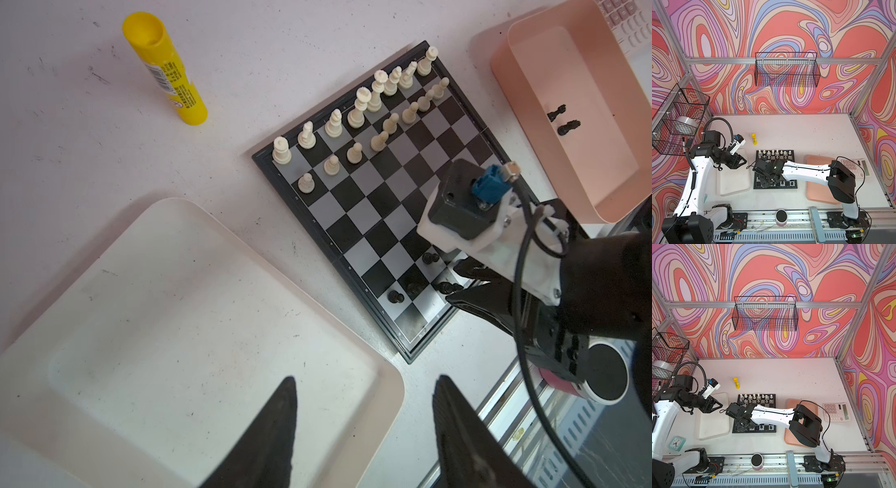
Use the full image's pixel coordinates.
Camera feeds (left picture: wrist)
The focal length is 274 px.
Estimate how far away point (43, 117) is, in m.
0.24
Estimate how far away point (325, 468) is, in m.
0.26
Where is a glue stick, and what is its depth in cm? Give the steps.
Position in the image: (169, 71)
Opposite edges: (153, 77), (181, 58)
Apparent size = sqrt((181 - 153)^2 + (77 - 58)^2) = 34 px
Actual size: about 2.4 cm
Depth = focal length * actual size / apparent size = 274 * 2.4 / 34 = 19.3 cm
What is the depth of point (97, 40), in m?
0.26
